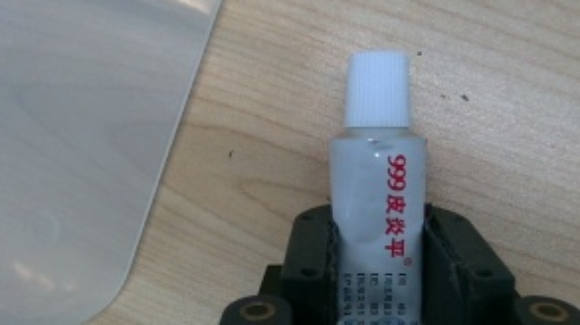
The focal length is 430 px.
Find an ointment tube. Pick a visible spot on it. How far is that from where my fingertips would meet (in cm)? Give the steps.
Where the fingertips would meet: pixel (375, 246), depth: about 11.2 cm
Ointment tube: pixel (379, 264), depth: about 8.5 cm
Forward = object depth - fingertip depth = 8.5 - 11.2 = -2.7 cm
Right of the fingertips: about -0.1 cm
Down from the fingertips: about 0.1 cm
Straight-line distance = sqrt(forward^2 + right^2 + down^2) = sqrt((-2.7)^2 + (-0.1)^2 + 0.1^2) = 2.7 cm
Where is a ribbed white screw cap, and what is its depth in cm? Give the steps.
Location: (379, 90)
Opposite edges: (378, 50), (378, 127)
Size in pixels = 127 - 50 = 77 px
Actual size: about 1.5 cm
Distance from the camera = focal length * actual size / size in pixels = 430 * 1.5 / 77 = 8.4 cm
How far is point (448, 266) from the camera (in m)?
0.078
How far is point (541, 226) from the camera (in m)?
0.108
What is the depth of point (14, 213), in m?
0.120
